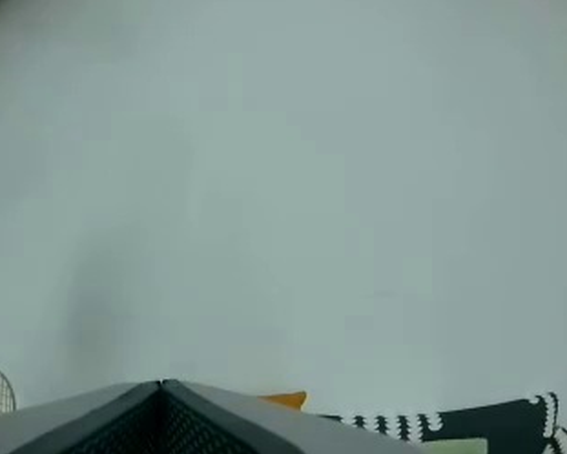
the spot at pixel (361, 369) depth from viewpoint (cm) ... 92
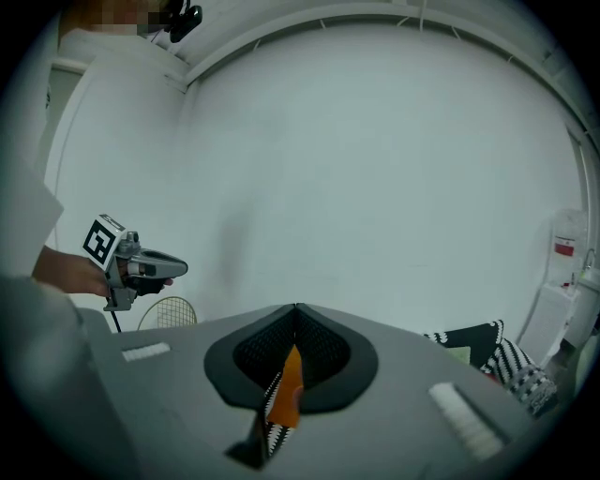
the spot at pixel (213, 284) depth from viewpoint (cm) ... 103
